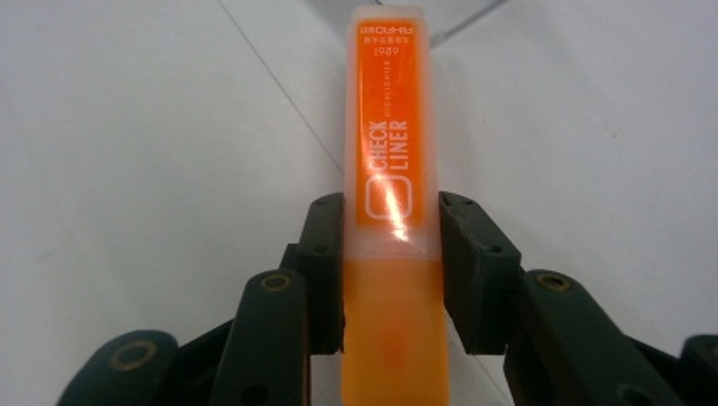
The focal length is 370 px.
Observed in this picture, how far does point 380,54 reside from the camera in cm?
9.1

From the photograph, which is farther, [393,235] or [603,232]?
[603,232]

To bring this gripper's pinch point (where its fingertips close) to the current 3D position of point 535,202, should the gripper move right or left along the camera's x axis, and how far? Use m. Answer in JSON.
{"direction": "right", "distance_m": 0.051}

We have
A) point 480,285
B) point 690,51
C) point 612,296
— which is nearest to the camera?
point 480,285

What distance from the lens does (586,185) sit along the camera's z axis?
0.125 m

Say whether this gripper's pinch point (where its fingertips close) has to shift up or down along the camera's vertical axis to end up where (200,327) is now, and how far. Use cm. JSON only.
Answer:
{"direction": "down", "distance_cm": 3.4}

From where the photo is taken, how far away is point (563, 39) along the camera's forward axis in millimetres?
140

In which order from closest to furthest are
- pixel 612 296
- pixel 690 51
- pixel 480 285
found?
pixel 480 285, pixel 612 296, pixel 690 51

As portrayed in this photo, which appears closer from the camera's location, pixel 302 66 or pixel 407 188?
pixel 407 188

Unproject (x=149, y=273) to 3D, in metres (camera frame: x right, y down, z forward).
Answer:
(-0.070, 0.024, 0.124)

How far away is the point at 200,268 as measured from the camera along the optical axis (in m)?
0.123

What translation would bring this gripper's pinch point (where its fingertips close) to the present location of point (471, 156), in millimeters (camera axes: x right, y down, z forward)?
(31, -23, 17)

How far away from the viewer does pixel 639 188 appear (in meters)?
0.124

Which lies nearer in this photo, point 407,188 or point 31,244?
point 407,188

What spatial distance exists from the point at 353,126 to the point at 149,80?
0.331 feet

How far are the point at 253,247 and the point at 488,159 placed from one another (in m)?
0.087

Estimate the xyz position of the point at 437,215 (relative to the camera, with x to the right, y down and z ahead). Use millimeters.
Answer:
(18, 3, 84)

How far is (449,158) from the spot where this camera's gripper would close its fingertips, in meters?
0.036

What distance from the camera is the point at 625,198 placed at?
123mm

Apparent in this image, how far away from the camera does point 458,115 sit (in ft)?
0.438

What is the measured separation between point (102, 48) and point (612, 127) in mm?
197

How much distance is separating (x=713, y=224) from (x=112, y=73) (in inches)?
8.76

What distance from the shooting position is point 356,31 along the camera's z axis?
0.094 m

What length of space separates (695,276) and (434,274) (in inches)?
3.90

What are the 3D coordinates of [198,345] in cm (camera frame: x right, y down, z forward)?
(-2.7, 2.5, 6.2)

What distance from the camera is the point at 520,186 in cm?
12.6

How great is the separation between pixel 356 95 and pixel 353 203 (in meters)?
0.027
